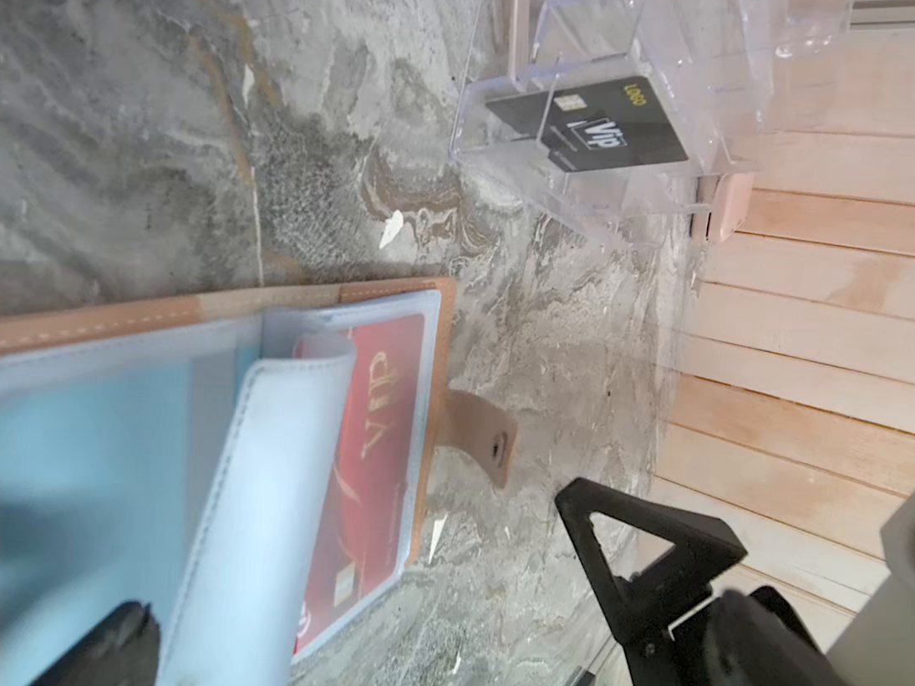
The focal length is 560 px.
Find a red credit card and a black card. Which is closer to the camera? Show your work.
Red credit card: at (363, 510), depth ≈ 17.7 cm
Black card: at (608, 127), depth ≈ 20.4 cm
Depths: 17.7 < 20.4
Closer to the camera: red credit card
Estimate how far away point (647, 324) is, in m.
0.477
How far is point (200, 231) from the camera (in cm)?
11.8
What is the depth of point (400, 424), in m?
0.186
